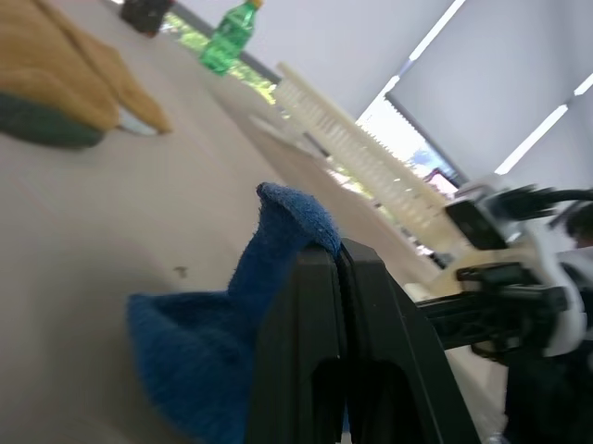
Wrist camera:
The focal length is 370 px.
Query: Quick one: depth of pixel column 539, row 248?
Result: It's roughly 0.206 metres from the lens.
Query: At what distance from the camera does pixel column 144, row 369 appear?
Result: About 0.113 metres from the camera.
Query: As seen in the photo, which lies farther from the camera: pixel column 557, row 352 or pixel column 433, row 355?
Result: Pixel column 557, row 352 is further away.
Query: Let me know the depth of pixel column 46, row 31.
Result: Roughly 0.226 metres from the viewpoint.
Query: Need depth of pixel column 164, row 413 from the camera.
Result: 0.108 metres.
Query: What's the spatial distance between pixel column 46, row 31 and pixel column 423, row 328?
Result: It's about 0.281 metres.
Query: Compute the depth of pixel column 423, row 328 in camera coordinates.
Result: Around 0.066 metres.
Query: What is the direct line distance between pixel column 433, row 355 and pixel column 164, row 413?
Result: Best guess: 0.085 metres.
